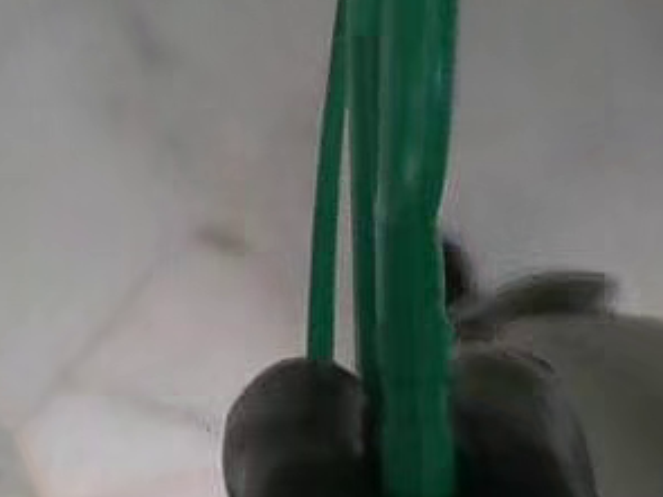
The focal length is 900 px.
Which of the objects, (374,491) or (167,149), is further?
(167,149)

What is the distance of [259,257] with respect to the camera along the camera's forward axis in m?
0.602

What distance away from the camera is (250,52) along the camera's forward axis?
1.932 feet

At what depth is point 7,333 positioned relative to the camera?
618 mm

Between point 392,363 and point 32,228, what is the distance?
1.889ft

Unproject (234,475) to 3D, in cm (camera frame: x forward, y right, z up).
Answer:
(7.6, -0.8, -2.0)

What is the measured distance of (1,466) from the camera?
63.1 centimetres

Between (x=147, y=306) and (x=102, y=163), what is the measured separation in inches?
3.92

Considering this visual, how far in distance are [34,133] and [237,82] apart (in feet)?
0.453

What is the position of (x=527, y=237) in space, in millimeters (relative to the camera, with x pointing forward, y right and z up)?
(590, 126, 6)

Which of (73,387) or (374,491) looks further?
(73,387)

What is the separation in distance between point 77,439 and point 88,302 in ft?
0.331

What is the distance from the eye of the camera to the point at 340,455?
0.224 ft

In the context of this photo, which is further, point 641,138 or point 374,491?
point 641,138

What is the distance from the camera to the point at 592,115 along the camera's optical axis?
23.05 inches

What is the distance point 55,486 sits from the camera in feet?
2.077

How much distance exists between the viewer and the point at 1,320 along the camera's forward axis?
617 mm
